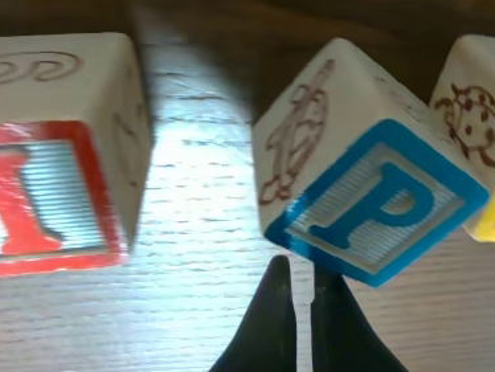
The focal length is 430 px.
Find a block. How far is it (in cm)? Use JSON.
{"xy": [12, 139], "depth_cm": 5.6}
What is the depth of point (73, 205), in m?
0.064
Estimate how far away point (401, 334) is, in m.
0.153
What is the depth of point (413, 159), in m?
0.067
